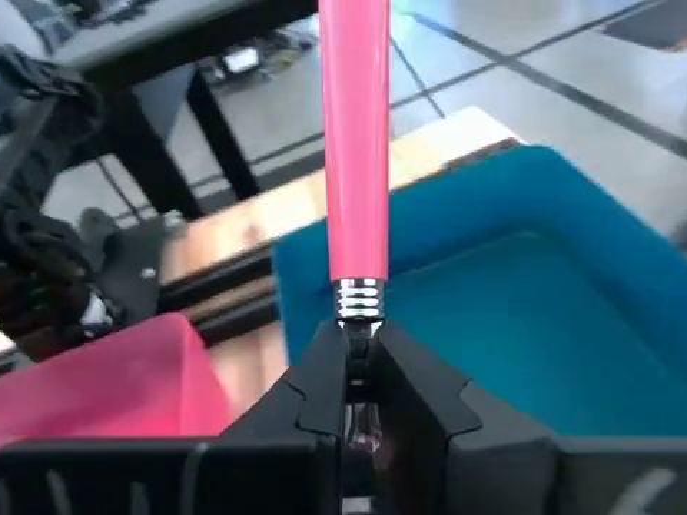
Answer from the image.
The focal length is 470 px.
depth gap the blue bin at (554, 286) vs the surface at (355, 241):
0.183 m
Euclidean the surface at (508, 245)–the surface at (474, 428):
0.277 m
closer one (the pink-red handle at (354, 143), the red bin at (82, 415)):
the pink-red handle
